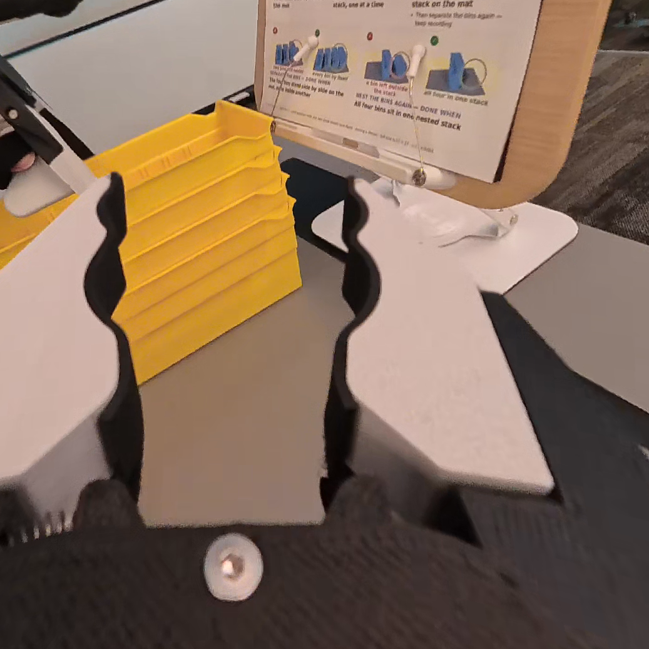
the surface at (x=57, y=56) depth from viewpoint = 237 centimeters
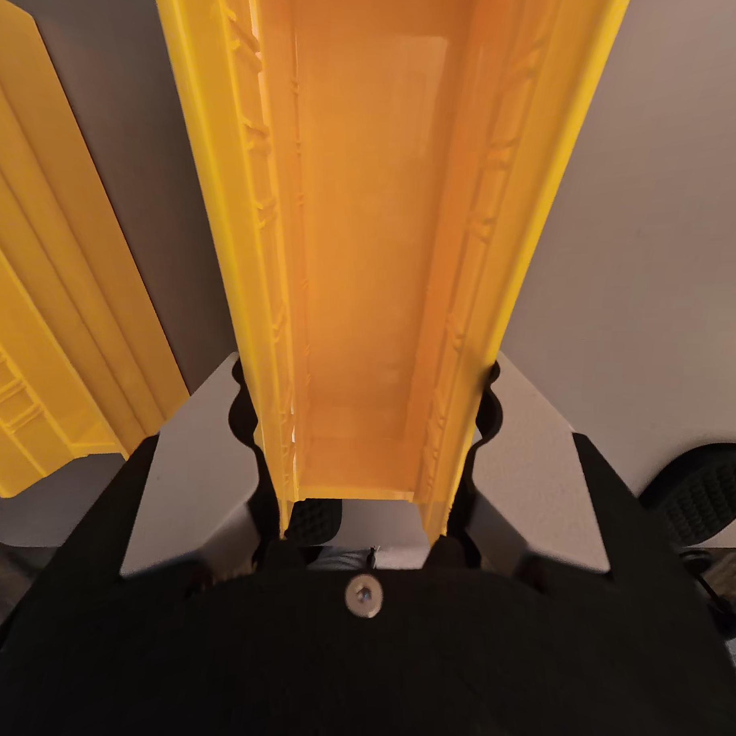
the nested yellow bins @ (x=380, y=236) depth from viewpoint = 20 centimeters
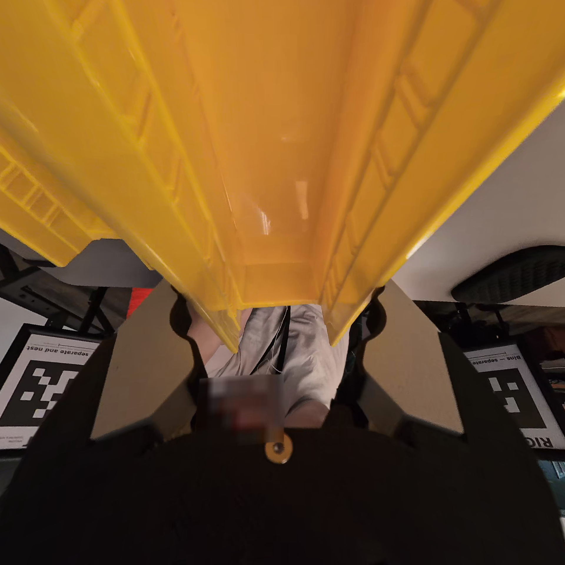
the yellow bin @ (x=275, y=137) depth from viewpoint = 16 centimeters
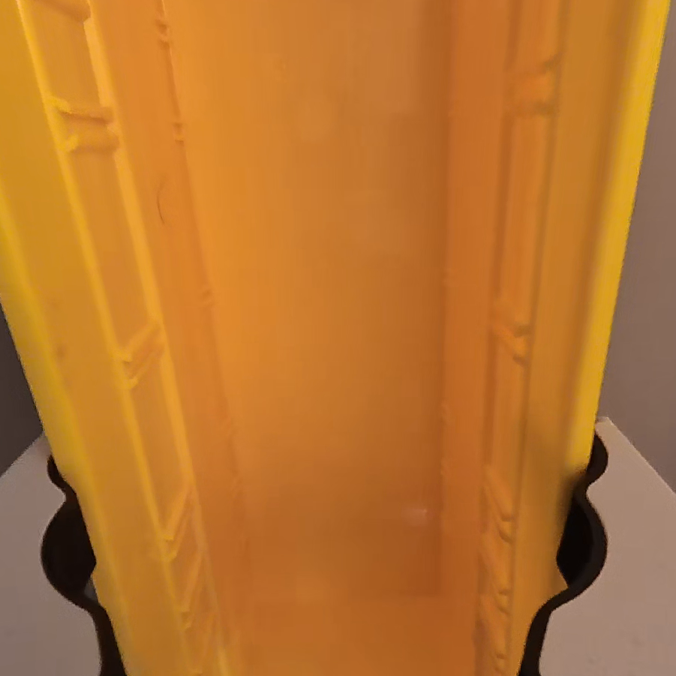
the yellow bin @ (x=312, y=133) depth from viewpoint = 19 centimeters
